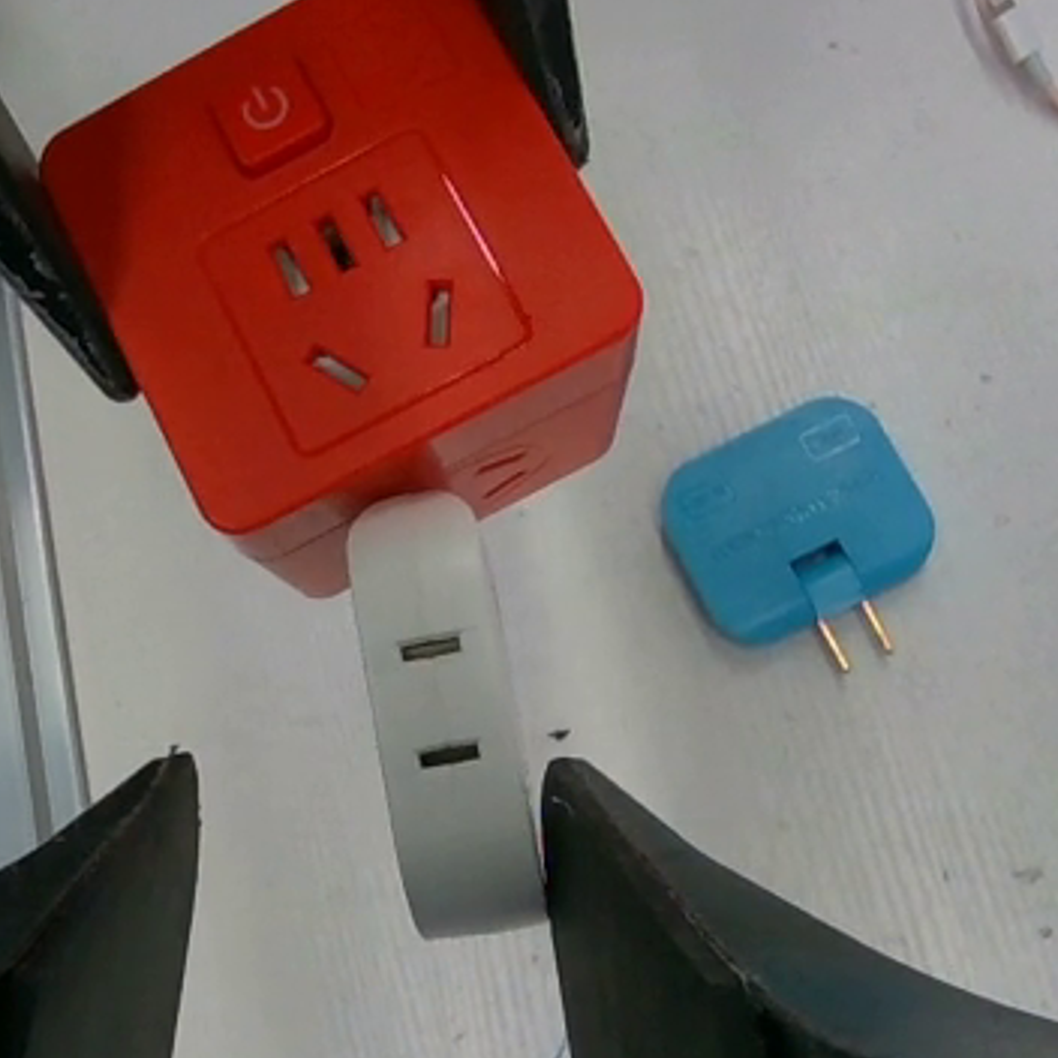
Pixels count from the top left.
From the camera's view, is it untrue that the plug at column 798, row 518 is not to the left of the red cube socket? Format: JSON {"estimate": "no"}
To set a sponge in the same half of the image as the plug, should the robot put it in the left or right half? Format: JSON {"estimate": "right"}
